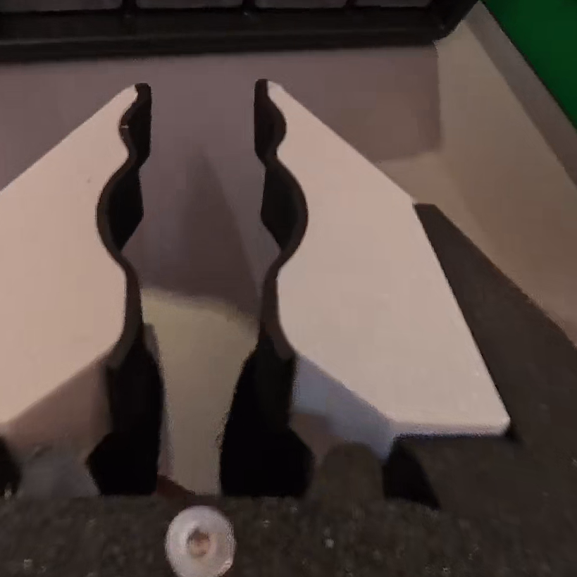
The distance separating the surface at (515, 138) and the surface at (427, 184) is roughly 7.8 centimeters.
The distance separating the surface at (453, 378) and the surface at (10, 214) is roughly 6.9 centimeters.
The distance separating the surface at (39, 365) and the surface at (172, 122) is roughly 18.9 centimeters.
